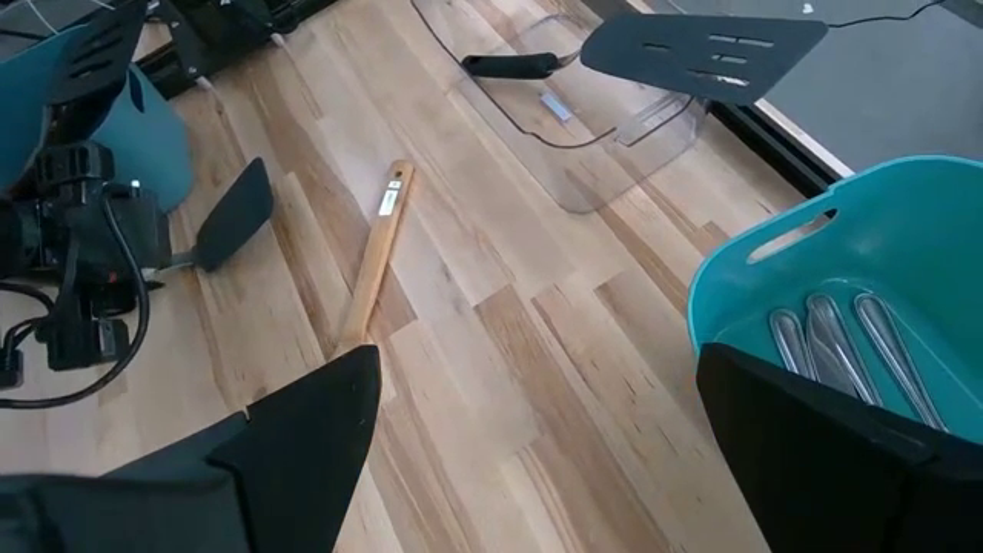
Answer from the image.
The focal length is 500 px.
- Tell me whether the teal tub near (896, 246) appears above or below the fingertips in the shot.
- above
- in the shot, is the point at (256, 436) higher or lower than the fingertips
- lower
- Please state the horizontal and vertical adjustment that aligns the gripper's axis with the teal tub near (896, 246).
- 25 cm to the right, then 4 cm down
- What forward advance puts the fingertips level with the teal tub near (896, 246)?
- 21 cm
